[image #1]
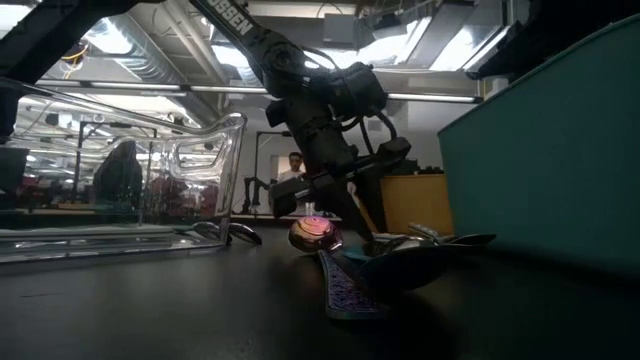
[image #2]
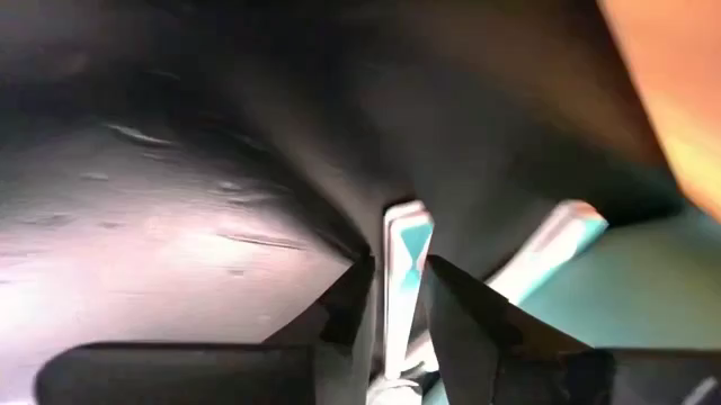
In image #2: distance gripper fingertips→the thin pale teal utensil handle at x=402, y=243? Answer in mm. Approximately 12 millimeters.
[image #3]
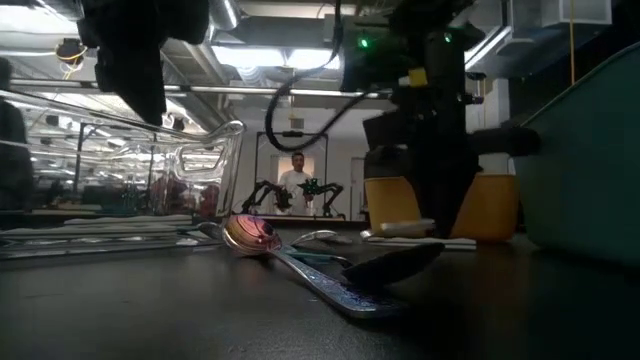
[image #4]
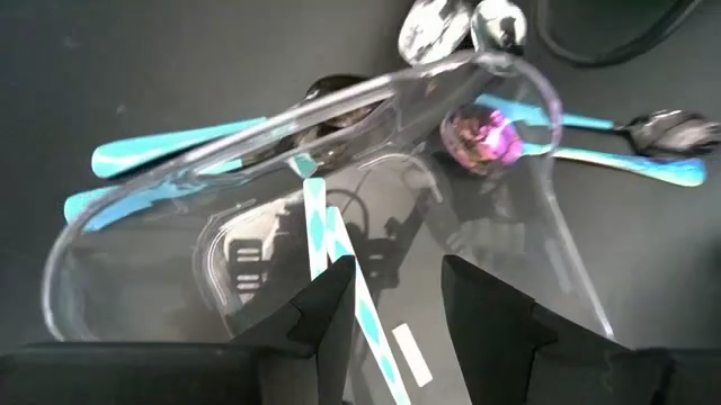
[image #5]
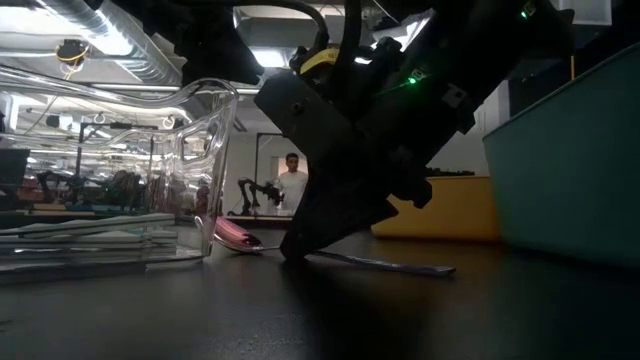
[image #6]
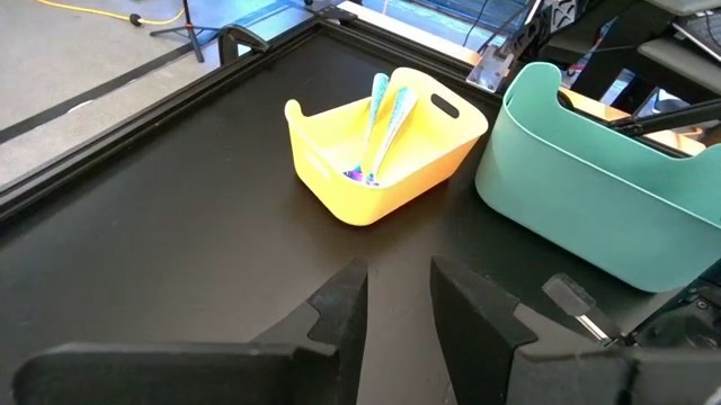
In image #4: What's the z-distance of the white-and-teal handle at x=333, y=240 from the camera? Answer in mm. Approximately 205 millimeters.
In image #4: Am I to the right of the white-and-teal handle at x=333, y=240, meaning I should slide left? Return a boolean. true
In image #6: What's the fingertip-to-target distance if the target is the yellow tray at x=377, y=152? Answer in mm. About 331 millimeters.
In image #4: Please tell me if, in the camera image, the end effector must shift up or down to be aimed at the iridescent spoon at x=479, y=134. The gripper should go up.
